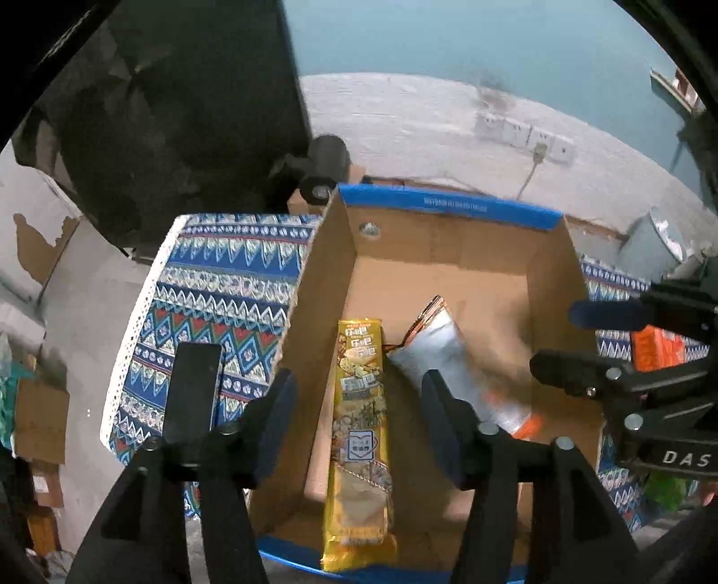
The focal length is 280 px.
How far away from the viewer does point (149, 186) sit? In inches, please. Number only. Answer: 14.3
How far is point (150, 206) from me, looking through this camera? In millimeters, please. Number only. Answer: 404
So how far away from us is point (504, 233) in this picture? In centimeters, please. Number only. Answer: 24.4
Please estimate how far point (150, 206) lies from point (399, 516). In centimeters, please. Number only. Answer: 62.9
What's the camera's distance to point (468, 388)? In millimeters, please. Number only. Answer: 218
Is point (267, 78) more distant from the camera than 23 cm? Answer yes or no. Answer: yes
